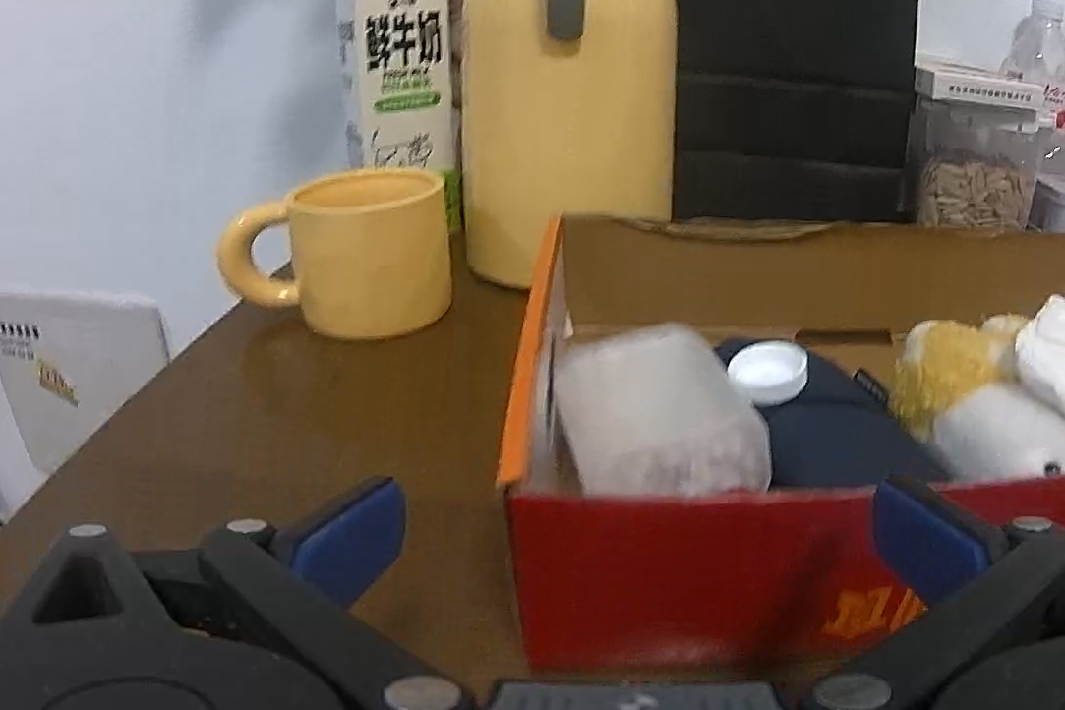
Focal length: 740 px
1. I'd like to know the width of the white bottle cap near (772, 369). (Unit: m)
0.030m
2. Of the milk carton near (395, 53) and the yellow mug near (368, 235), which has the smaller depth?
the yellow mug
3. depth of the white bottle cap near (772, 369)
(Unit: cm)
27.3cm
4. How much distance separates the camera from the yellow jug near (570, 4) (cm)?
37.1cm
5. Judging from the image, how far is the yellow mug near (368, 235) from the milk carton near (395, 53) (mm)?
188mm
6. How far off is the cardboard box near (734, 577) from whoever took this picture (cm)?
17.8cm
